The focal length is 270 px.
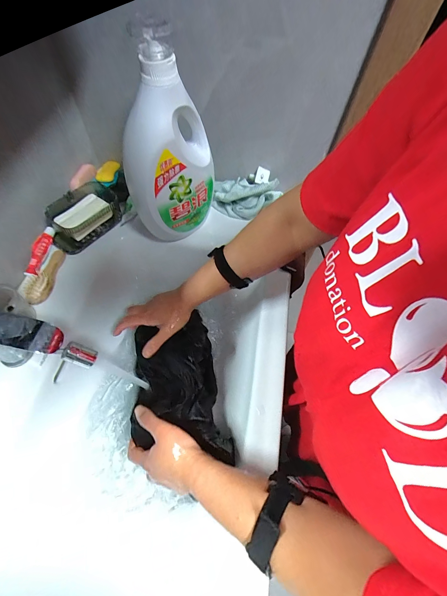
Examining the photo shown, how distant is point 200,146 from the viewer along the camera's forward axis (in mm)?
515

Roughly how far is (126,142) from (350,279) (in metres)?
0.413

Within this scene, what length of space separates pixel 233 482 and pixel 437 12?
672 mm

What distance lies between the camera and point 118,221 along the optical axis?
0.602 metres

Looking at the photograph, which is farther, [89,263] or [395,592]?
[89,263]

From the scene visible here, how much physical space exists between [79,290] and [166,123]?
34.3 cm

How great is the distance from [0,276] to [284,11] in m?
0.625

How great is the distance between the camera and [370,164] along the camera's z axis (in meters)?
0.235

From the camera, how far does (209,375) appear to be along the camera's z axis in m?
0.540

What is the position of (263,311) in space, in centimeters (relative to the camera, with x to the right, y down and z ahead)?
(7.9, 2.7, 53.5)

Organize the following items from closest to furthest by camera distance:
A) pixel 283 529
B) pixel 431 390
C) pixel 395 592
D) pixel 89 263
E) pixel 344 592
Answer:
pixel 431 390, pixel 395 592, pixel 344 592, pixel 283 529, pixel 89 263

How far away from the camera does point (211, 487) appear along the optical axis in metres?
0.297

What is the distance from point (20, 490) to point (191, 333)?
1.193 feet

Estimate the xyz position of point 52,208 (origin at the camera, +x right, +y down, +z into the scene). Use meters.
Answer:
(-0.335, -0.175, 0.536)

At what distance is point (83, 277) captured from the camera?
0.546 metres

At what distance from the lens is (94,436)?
499mm

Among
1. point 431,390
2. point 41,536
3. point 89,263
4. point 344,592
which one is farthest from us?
point 89,263

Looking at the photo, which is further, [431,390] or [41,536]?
[41,536]

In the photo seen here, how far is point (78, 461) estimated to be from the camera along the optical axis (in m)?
0.478

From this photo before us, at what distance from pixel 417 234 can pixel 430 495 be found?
0.496 feet

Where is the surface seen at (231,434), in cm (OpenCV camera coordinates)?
(1.3, 23.3, 46.8)

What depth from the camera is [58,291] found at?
0.514 m

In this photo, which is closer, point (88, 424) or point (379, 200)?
point (379, 200)
